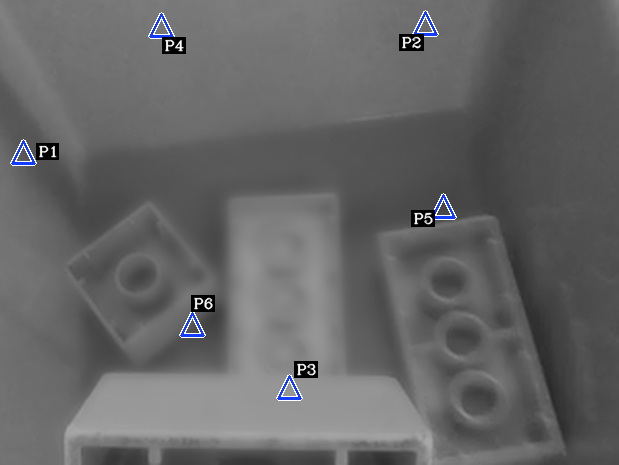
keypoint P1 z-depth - 211 millimeters.
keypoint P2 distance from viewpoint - 226 millimeters.
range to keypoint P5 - 255 millimeters.
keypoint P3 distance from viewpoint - 86 millimeters.
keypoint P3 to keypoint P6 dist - 157 millimeters.
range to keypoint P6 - 239 millimeters.
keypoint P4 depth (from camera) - 213 millimeters.
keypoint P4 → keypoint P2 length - 72 millimeters.
